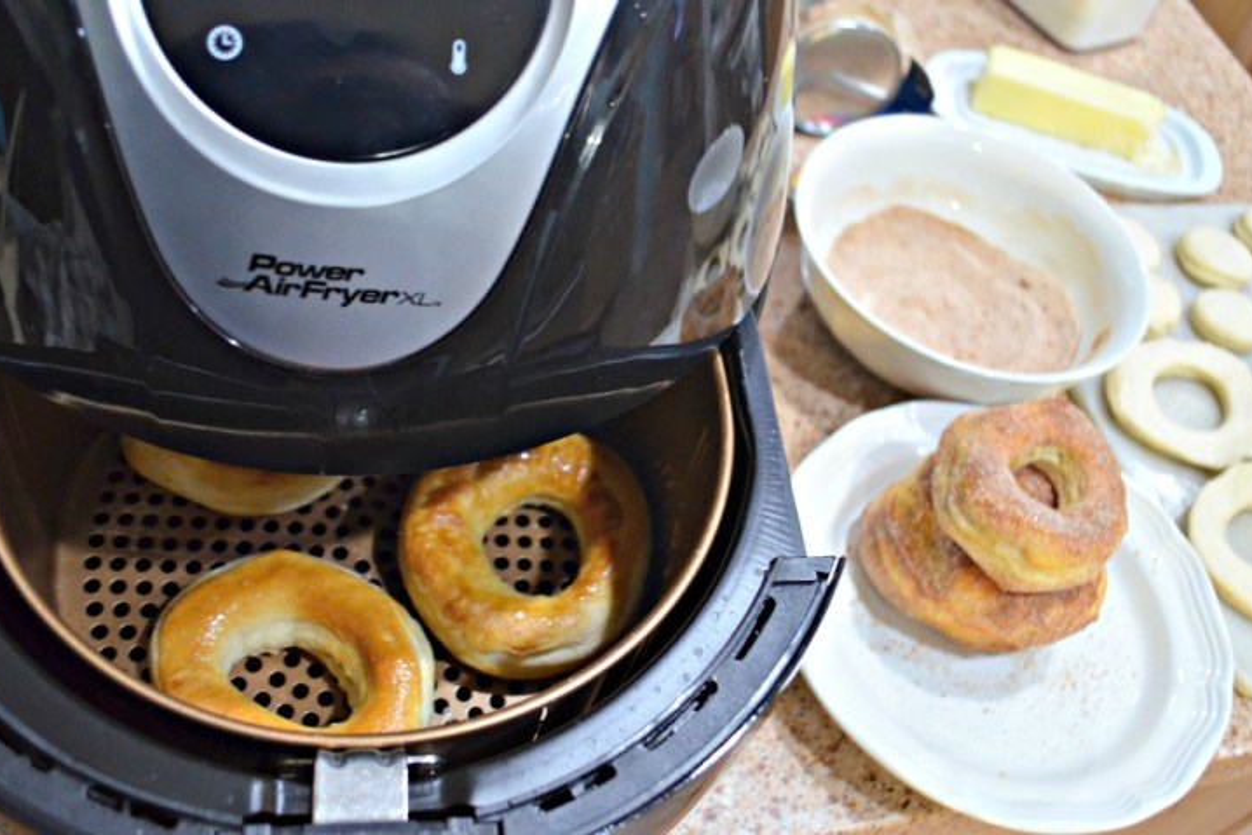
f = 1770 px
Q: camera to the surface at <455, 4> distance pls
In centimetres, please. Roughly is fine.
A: Roughly 51 cm.
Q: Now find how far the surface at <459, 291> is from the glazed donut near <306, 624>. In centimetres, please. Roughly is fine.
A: Roughly 15 cm.
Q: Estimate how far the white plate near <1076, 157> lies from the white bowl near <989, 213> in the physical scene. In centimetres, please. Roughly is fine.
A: About 10 cm apart.
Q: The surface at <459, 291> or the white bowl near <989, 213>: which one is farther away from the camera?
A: The white bowl near <989, 213>, by depth.
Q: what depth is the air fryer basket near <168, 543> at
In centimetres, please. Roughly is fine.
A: 64 cm or so.
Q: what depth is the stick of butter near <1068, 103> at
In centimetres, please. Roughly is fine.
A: 91 cm or so.
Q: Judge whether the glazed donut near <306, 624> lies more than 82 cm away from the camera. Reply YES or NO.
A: NO
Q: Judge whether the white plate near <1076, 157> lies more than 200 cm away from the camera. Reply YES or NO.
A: NO
